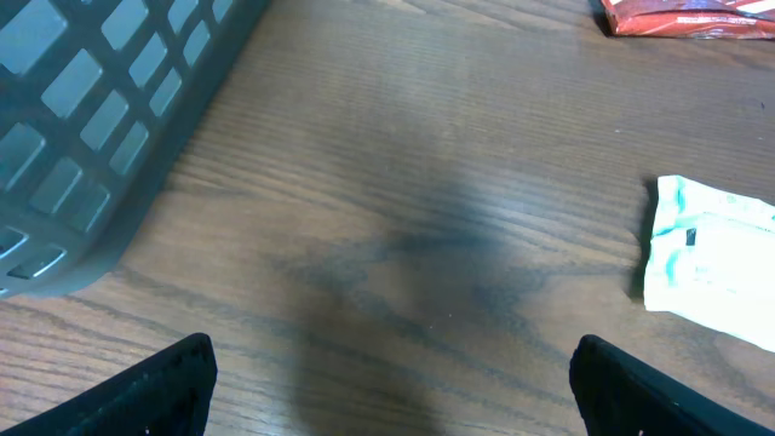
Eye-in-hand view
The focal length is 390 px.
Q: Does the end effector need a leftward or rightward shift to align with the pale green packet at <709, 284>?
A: right
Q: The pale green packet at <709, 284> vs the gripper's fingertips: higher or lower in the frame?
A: higher
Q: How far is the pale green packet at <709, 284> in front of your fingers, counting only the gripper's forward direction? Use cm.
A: 10.1 cm
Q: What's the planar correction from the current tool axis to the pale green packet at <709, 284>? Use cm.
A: right: 17.0 cm / down: 5.0 cm
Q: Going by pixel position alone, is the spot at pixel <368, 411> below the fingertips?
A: yes
